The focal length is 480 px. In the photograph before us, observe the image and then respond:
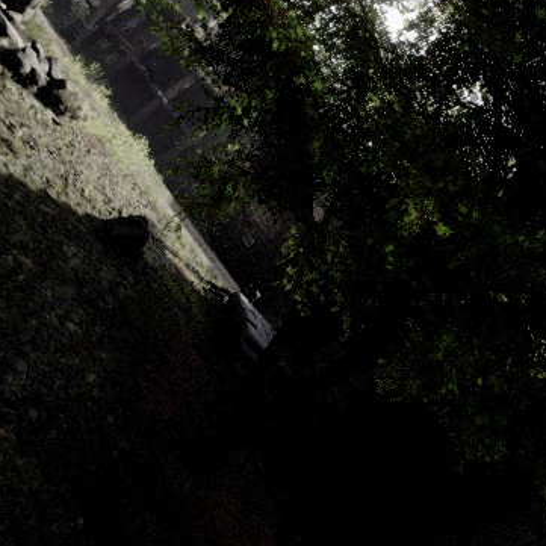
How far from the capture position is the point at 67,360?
6890 millimetres

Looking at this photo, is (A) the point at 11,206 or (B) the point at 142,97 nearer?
(A) the point at 11,206

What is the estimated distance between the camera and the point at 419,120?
5.32 meters

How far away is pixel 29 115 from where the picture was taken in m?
11.4

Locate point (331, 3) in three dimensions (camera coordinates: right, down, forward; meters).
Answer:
(0.91, -4.37, 8.16)

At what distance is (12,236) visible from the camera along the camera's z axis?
25.1 feet

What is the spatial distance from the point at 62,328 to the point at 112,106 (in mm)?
17782

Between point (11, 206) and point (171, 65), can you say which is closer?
point (11, 206)

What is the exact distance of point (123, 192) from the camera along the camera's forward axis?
14803 millimetres

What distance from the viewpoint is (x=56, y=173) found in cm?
1082

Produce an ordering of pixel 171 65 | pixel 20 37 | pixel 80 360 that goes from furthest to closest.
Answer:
pixel 171 65 > pixel 20 37 > pixel 80 360

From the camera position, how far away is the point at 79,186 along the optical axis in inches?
456

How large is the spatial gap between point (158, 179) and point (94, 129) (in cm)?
571

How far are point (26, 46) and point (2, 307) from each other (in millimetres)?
8655

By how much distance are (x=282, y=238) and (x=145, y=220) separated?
16876 millimetres

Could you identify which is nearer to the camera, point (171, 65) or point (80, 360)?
point (80, 360)

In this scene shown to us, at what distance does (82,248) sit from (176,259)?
605 cm

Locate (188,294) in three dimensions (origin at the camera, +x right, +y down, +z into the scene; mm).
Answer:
(-2626, 653, 14419)

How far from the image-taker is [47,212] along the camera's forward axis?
30.3 ft

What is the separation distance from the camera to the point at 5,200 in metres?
8.10

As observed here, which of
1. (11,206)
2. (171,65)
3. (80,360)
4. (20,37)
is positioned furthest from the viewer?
(171,65)

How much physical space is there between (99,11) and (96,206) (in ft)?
47.1

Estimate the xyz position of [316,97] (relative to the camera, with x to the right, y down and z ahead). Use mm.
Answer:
(450, -1926, 5476)
